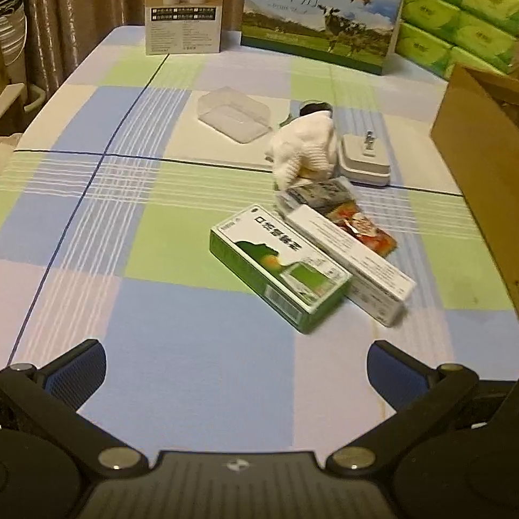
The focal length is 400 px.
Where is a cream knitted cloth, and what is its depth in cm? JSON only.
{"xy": [307, 146], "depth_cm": 41.0}
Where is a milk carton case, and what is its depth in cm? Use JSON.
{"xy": [320, 10], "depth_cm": 60.9}
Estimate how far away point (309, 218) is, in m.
0.355
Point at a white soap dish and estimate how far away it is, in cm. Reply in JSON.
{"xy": [365, 166], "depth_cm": 44.2}
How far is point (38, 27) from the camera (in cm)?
135.4
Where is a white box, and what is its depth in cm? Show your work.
Location: (352, 261)
Edge pixels: (287, 213), (405, 308)
Size in the image = √((405 - 287)² + (308 - 213)²) = 151 px
Actual size ≈ 13.2 cm
Distance from the camera = focal length · actual size / size in the image = 400 · 13.2 / 151 = 35.0 cm
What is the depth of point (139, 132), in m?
0.490
